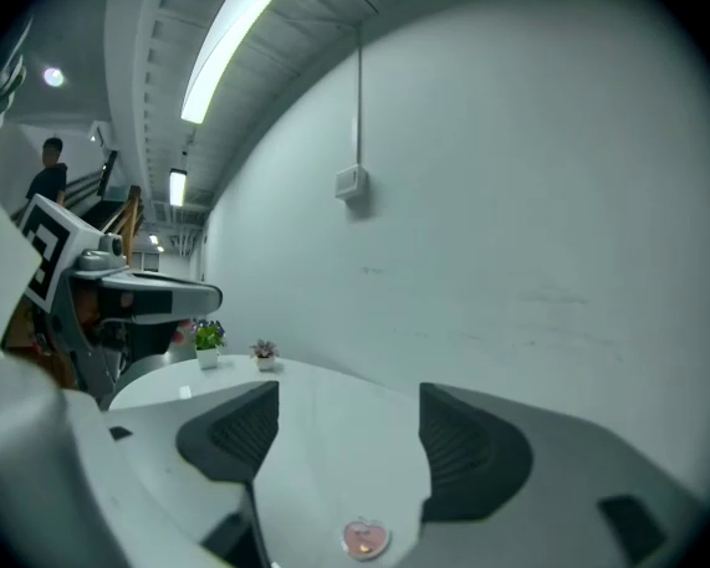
| camera-to-pixel <340, 382> distance | 48.9 cm |
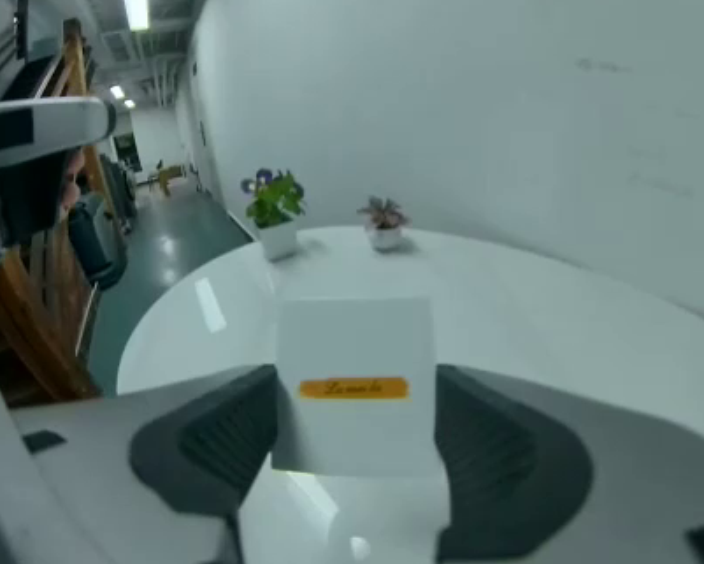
| camera-to-pixel <499, 139> distance | 38.7 cm |
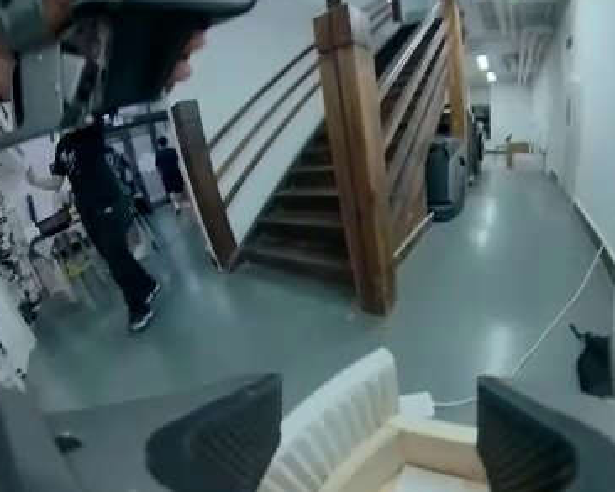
| camera-to-pixel <187, 116> distance | 172.1 cm |
